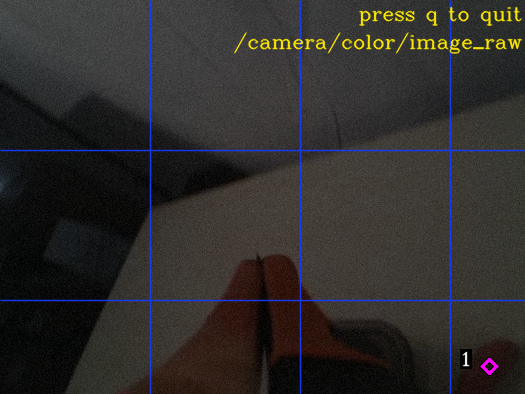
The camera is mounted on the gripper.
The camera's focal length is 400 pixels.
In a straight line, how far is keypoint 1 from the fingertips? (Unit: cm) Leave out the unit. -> 35.0
